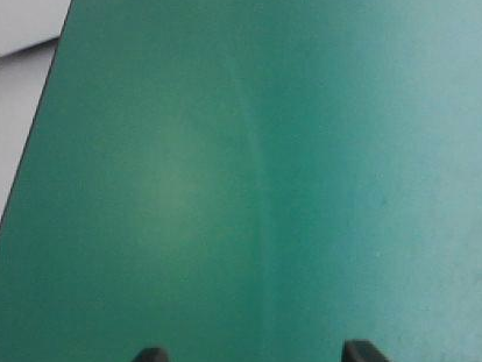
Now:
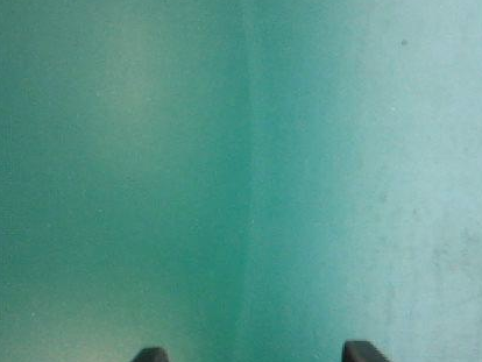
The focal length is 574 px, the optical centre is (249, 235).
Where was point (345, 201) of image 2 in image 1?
[340, 331]
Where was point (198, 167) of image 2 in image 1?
[220, 302]
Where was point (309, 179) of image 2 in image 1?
[310, 312]
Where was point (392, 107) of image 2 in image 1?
[378, 253]
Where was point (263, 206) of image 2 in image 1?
[272, 335]
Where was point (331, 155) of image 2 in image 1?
[328, 292]
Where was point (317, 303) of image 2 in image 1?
out of view
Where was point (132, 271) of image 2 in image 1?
out of view
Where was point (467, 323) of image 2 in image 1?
out of view
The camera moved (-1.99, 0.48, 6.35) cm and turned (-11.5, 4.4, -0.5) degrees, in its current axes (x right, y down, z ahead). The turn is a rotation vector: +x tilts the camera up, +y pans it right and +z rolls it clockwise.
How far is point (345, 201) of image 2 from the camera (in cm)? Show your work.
In image 1: (340, 331)
Lens distortion: small
With the camera's turn undone = (340, 331) rotated by (11.5, -4.4, 0.5) degrees = (294, 215)
Shift in x = 294 − 345 = -51 px
Pixels from centre = 294 − 249 = 45 px
Depth = (focal length × move right − pixels from centre × move ahead) ÷ shift = (574 × (-1.99) − 45 × 6.35) ÷ (-51) = (-1142.26 − 285.75) ÷ (-51) = -1428.01 ÷ (-51) = 28.0 cm
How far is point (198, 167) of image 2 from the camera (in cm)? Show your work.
In image 1: (220, 302)
Lens distortion: small
With the camera's turn undone = (220, 302) rotated by (11.5, -4.4, 0.5) degrees = (175, 186)
Shift in x = 175 − 198 = -23 px
Pixels from centre = 175 − 249 = -74 px
Depth = (focal length × move right − pixels from centre × move ahead) ÷ shift = (574 × (-1.99) − (-74) × 6.35) ÷ (-23) = (-1142.26 − (-469.9)) ÷ (-23) = -672.36 ÷ (-23) = 29.2 cm
